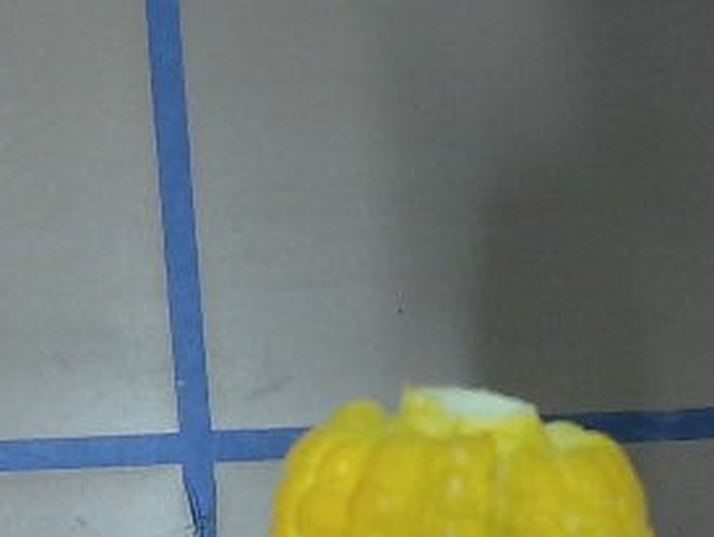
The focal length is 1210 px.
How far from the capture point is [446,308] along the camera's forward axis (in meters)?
0.37

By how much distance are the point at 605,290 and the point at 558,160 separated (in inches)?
1.68

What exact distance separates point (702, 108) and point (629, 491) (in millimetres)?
245

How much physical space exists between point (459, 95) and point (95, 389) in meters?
0.14

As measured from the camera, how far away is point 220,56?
0.37 m

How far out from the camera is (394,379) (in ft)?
1.23

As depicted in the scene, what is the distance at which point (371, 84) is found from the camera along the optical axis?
37.0 centimetres

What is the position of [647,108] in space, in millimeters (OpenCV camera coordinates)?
(88, -49, 369)

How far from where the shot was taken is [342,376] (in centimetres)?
37.5

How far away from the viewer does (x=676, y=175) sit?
0.37 metres

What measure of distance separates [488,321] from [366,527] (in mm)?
237

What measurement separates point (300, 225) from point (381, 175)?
29 mm

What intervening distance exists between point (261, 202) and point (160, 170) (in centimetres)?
3.3

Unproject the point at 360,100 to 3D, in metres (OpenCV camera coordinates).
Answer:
(0.001, -0.051, 0.370)

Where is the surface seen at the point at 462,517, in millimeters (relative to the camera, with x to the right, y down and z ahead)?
(12, 29, 139)

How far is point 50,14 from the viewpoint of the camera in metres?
0.37

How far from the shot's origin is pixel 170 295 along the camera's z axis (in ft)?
1.23

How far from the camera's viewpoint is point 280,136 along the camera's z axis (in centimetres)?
37.1
